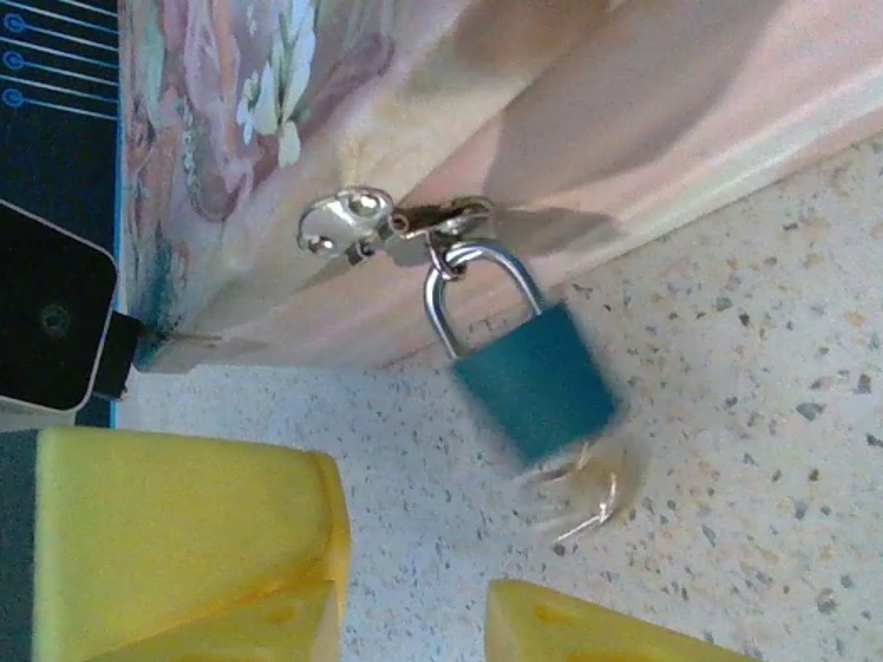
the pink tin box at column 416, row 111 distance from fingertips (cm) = 6.7
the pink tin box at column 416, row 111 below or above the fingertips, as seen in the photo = above
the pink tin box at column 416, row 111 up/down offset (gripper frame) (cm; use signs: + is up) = 6.5
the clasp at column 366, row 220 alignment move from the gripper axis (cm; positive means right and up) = (-0.7, 4.8)
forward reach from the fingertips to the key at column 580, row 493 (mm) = 64
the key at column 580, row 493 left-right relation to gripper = right
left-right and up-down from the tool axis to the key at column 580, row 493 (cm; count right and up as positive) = (4.3, -2.8)
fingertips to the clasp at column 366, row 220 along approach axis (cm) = 3.1
